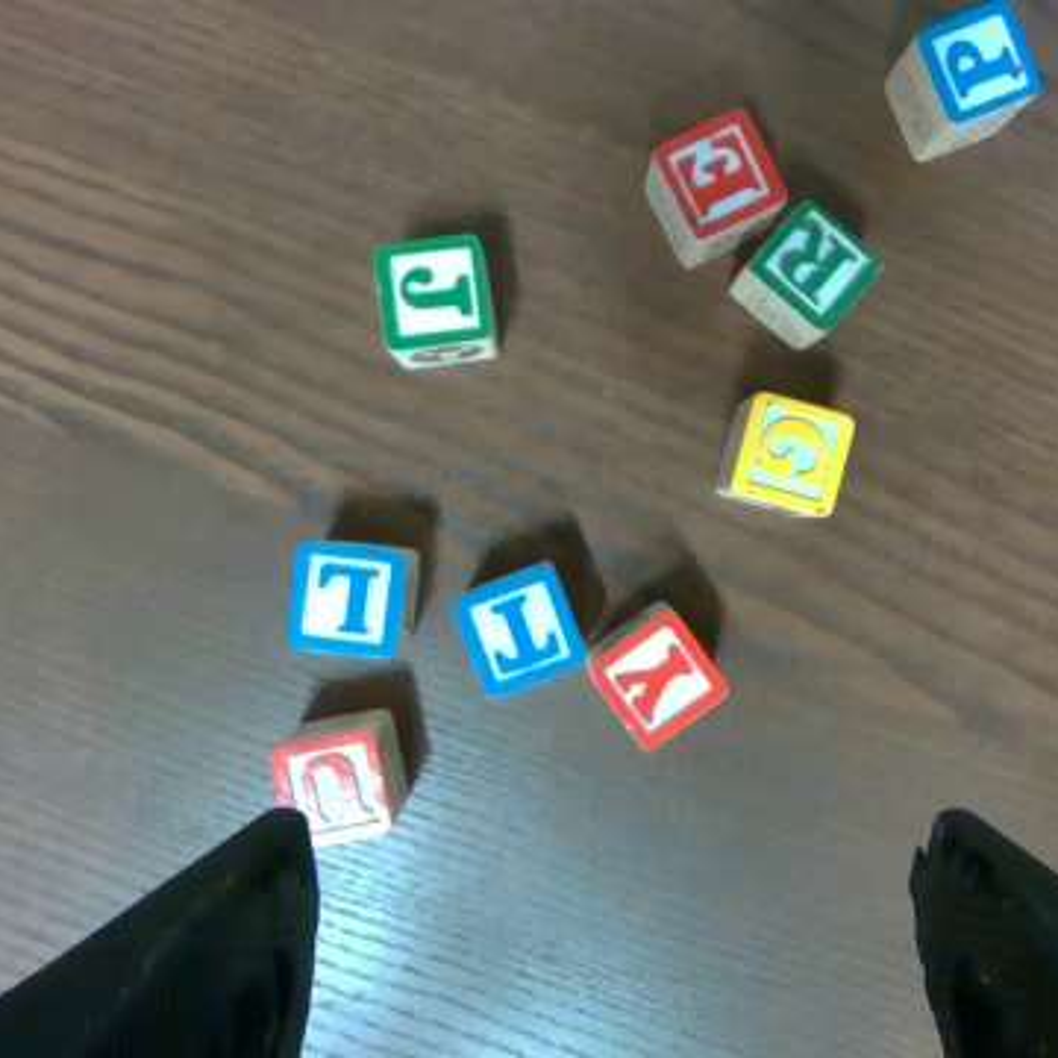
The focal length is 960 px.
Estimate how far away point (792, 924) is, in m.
0.30
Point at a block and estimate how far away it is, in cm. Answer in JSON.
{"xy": [965, 74], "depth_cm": 27.3}
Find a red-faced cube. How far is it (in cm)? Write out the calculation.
Location: (715, 189)
Opposite edges: (686, 133), (739, 238)
Size in pixels = √((739 - 686)² + (238 - 133)²) = 118 px
Real size ≈ 3.3 cm
Distance from the camera = focal length × real size / size in pixels = 960 × 3.3 / 118 = 26.8 cm
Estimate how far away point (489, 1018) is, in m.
0.30
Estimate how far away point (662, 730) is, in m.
0.27
